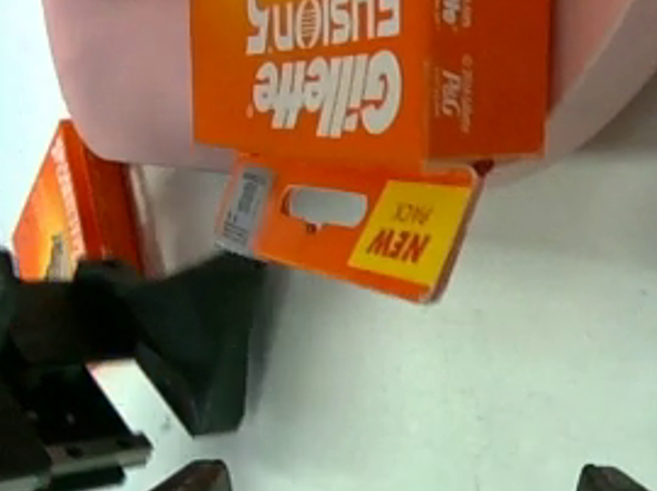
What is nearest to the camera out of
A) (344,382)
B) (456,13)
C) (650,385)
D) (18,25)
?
(456,13)

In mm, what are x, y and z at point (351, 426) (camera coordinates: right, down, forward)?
(7, 57, 297)

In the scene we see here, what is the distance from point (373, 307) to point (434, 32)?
0.457 ft

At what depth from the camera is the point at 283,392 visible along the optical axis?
341mm

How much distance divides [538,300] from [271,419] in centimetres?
16.5

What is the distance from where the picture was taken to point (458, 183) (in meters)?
0.159

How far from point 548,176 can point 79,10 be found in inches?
10.70

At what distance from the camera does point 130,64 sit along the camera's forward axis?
0.364 m

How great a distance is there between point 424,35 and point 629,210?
0.205 ft

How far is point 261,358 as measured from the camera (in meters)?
0.357

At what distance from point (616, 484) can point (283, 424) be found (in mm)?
231

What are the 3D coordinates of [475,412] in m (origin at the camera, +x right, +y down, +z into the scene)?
(0.037, 0.042, 0.237)

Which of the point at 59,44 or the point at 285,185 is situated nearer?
the point at 285,185

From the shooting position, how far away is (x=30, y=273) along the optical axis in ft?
1.958

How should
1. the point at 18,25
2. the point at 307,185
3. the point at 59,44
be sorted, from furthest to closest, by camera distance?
the point at 18,25
the point at 59,44
the point at 307,185

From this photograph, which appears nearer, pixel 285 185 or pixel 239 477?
pixel 285 185

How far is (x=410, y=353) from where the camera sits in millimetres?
262

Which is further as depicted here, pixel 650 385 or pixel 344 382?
pixel 344 382

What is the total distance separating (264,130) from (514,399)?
85mm

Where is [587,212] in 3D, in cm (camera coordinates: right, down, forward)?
(5.4, -0.7, 19.6)

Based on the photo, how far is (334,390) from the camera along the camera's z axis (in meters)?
0.306

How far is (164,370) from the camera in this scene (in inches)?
14.23

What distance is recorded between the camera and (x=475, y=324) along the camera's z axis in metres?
0.234
